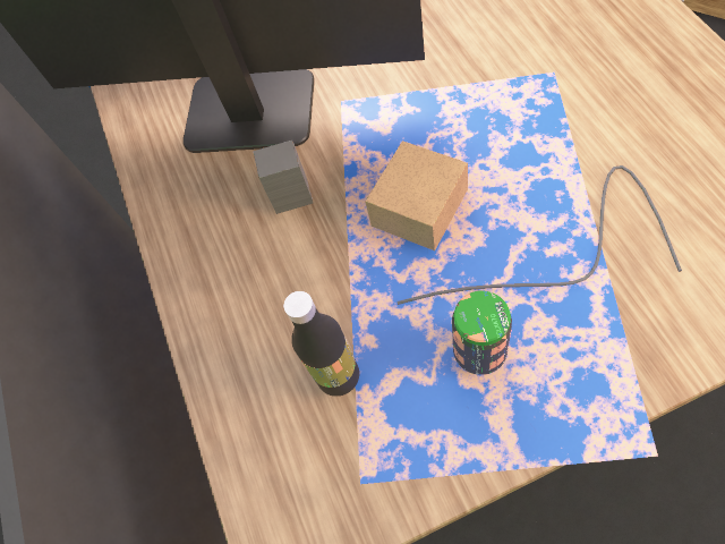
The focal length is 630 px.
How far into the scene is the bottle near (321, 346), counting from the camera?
70.9 centimetres.
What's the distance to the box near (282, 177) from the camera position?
92.4 centimetres.
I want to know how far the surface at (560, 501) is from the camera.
148.5 centimetres.
